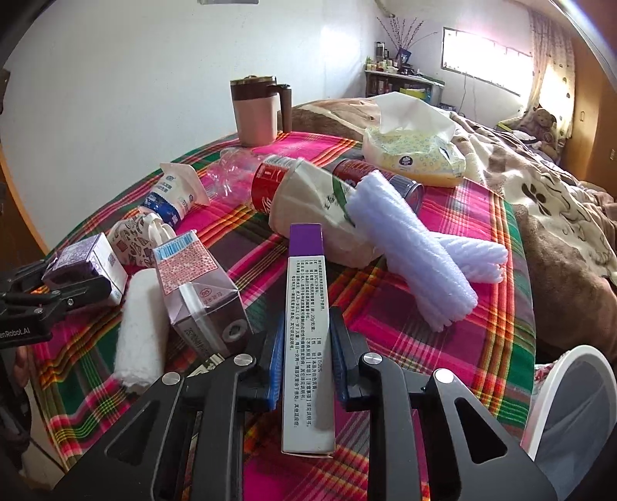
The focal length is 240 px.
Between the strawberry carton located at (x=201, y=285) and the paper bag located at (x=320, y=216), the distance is 8.9 cm.
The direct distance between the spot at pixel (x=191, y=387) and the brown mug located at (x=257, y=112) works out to 41.9 cm.
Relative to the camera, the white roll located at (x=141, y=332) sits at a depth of 11.5 cm.
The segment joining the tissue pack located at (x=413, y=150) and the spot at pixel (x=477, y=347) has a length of 23.4 cm.
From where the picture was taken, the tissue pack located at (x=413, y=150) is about 25.2 cm away.
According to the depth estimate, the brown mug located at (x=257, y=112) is 35.7 cm from the camera.
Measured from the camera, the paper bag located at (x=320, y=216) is 15.7 cm away.
